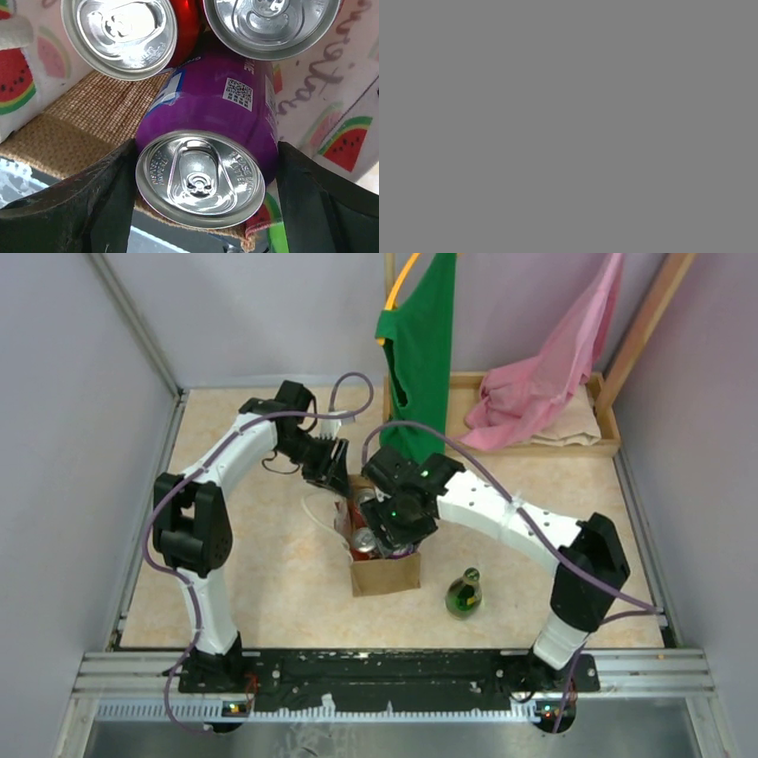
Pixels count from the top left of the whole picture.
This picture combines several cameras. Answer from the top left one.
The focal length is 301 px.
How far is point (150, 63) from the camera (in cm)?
14.1
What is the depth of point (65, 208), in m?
0.07
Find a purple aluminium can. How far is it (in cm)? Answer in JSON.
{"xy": [207, 124], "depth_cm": 11.4}
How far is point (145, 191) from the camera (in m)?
0.13
